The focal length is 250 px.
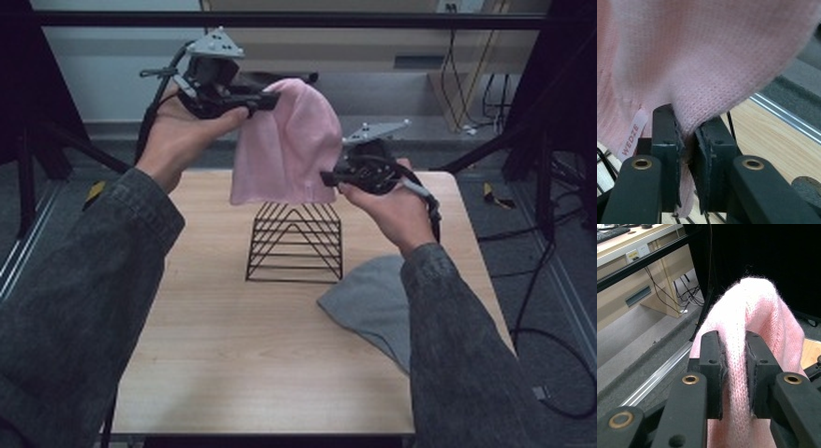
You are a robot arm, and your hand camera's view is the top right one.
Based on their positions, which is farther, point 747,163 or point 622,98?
point 622,98

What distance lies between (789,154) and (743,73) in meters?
0.341

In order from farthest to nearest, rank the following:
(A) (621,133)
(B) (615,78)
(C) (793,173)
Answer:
1. (C) (793,173)
2. (A) (621,133)
3. (B) (615,78)

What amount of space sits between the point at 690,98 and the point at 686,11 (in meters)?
0.031

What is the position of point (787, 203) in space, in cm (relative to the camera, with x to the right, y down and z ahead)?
(1.7, 2.0, 5.9)

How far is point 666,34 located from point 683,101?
0.027m

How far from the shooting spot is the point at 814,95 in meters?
1.372

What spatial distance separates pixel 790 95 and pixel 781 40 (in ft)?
4.364

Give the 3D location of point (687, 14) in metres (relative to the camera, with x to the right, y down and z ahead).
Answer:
(-0.008, -0.035, 0.087)

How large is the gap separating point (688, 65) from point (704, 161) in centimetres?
3.7

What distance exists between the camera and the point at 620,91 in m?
0.133

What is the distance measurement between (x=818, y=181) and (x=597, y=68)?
349 millimetres

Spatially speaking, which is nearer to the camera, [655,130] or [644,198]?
[644,198]

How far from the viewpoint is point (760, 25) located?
0.077 m

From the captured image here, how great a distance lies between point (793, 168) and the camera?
38.5cm

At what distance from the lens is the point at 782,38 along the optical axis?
0.077 meters

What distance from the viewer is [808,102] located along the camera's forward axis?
1331 mm

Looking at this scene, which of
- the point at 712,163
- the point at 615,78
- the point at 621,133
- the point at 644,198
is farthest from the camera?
the point at 621,133

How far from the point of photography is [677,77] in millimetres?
99

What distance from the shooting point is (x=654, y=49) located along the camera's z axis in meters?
0.102

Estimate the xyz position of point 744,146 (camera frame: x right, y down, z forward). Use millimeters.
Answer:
(51, 52, 395)

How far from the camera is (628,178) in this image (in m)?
0.062

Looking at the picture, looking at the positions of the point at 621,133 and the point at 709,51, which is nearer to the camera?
the point at 709,51
